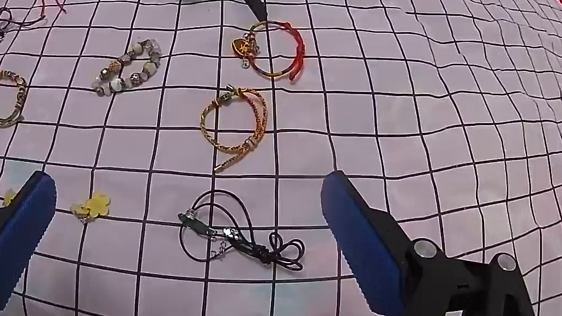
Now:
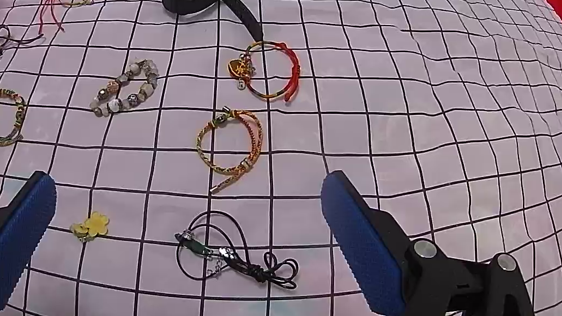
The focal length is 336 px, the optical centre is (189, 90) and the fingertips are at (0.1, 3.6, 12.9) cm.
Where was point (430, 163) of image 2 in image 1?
[437, 145]
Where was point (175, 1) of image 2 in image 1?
out of view
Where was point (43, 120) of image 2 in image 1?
[44, 100]
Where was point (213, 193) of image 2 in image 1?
[217, 172]
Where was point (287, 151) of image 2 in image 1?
[292, 130]
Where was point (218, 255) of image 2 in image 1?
[222, 236]
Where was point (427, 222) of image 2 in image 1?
[434, 204]
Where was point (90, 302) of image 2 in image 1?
[91, 285]
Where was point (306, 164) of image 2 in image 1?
[311, 144]
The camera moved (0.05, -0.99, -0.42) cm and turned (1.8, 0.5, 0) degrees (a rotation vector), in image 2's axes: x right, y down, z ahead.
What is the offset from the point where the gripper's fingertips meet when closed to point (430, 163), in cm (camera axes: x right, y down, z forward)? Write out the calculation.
Match in image 1: (437, 145)
Lens distortion: too large to triangulate
Estimated depth ≈ 23.9 cm
Right of the camera ≈ 21.7 cm
Down from the camera ≈ 6.5 cm
From the fingertips = (right, down, depth) - fingertips = (21.7, 6.5, 23.9) - (0.1, 3.6, 12.9) = (21.6, 2.9, 11.0) cm
Between the fingers? no
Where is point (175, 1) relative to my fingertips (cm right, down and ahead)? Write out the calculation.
Match in image 1: out of view, so can't triangulate
Estimated depth ≈ 35.4 cm
Right of the camera ≈ -1.5 cm
Down from the camera ≈ -9.6 cm
From the fingertips = (right, down, depth) - fingertips = (-1.5, -9.6, 35.4) - (0.1, 3.6, 12.9) = (-1.6, -13.2, 22.5) cm
Between the fingers? no
